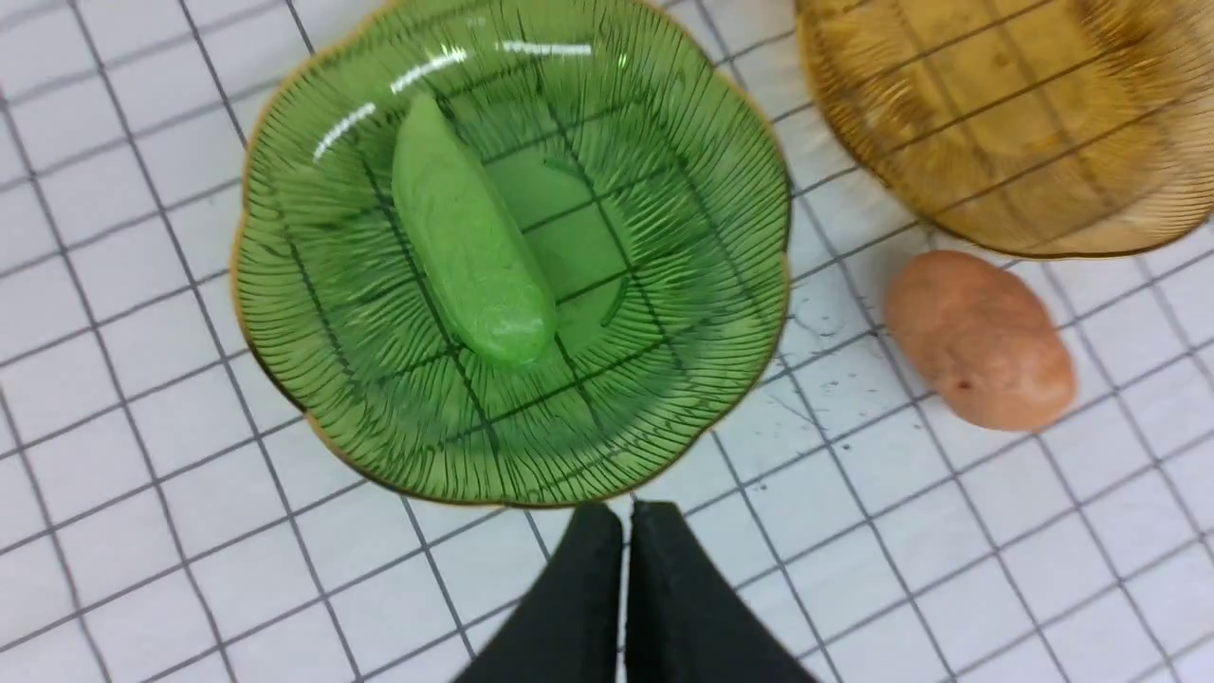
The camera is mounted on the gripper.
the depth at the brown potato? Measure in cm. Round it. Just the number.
37
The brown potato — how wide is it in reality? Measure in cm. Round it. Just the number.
6
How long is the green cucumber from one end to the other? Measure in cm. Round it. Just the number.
12
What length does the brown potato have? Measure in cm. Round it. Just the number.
9
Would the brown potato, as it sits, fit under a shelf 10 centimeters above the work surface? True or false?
True
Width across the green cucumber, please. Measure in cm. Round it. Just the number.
4
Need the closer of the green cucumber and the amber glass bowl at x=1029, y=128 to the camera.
green cucumber
